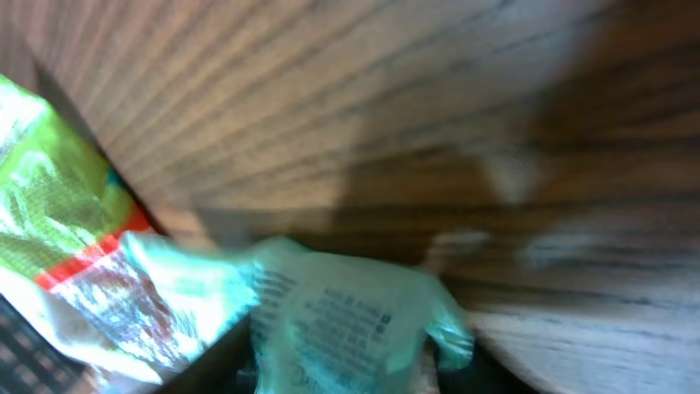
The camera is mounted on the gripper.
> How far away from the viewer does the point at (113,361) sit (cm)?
19.6 cm
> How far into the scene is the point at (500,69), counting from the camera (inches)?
2.5 in
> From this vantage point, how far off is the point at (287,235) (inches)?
4.8 in
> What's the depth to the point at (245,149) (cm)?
10.9 cm
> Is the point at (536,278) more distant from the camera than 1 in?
yes
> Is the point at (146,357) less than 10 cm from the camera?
no
